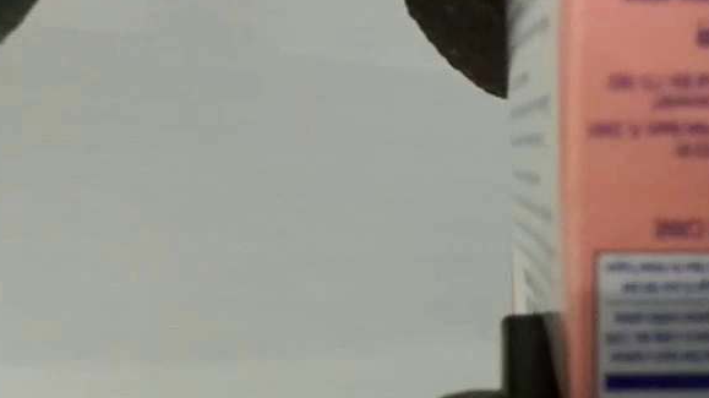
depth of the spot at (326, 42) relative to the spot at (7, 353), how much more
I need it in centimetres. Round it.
8 cm
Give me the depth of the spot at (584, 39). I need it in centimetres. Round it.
11 cm
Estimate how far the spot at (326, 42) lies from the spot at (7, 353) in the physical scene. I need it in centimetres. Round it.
23 cm
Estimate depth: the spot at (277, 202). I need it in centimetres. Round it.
51 cm
